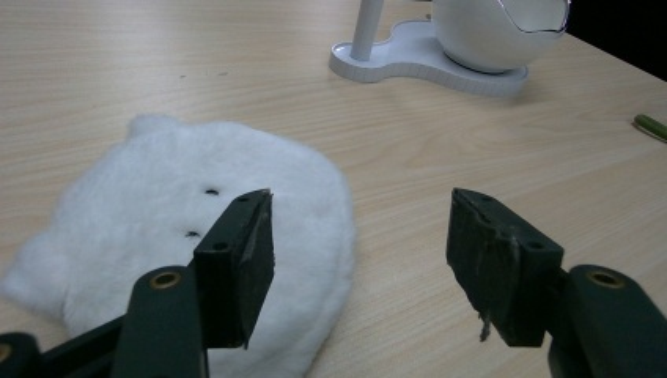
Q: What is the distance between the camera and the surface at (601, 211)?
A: About 0.256 m.
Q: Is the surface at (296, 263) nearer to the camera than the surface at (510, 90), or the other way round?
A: The surface at (296, 263).
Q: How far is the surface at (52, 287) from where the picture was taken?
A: About 0.135 m.
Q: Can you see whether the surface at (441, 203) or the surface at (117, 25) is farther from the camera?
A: The surface at (117, 25).
